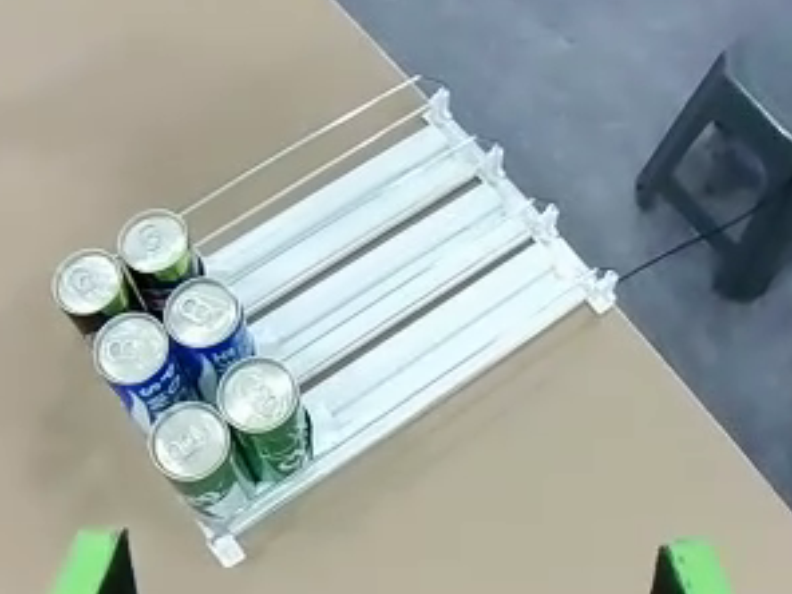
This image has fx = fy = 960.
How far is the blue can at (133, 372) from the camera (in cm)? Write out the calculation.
Physical span ≈ 4.6 cm
Edges: (112, 386), (170, 348)
Span in the image = √((170 − 112)² + (386 − 348)²) = 69 px
Depth = focal length × physical span / span in the image = 960 × 4.6 / 69 = 64.0 cm
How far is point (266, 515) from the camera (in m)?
0.709
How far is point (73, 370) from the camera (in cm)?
76.9
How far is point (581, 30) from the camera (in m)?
2.064
